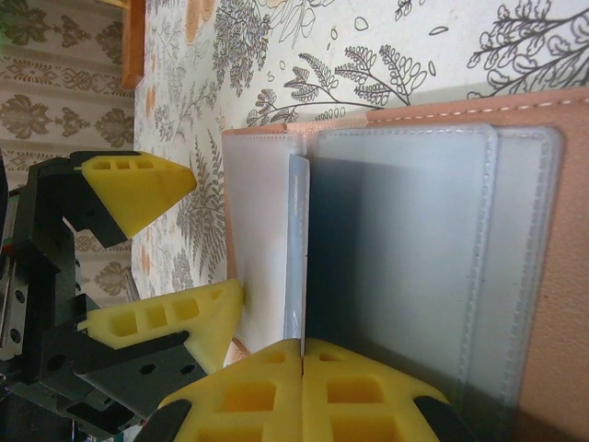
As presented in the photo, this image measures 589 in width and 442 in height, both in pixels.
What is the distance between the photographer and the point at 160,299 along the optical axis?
0.15 m

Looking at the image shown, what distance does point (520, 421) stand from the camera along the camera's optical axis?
2.49 inches

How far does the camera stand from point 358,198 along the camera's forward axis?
0.329ft

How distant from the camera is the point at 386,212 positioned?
0.09 m

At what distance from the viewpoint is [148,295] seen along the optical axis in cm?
45.4

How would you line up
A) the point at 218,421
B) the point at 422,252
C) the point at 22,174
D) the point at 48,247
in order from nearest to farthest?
the point at 218,421 < the point at 422,252 < the point at 48,247 < the point at 22,174

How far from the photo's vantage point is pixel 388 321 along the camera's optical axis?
0.303 feet

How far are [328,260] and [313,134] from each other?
0.04 metres

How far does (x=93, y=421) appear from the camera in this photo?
0.476 feet

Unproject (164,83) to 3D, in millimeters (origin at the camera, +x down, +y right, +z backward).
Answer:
(-136, -132, -354)

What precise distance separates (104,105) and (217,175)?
1.710 ft

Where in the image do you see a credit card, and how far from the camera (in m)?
(297, 239), 0.124 m

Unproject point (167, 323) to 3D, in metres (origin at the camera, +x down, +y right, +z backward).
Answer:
(0.040, -0.050, -0.139)

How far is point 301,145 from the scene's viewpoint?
0.412 ft

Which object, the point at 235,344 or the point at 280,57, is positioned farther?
the point at 235,344

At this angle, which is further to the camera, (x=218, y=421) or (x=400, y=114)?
(x=400, y=114)

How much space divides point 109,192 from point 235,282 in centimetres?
10.6
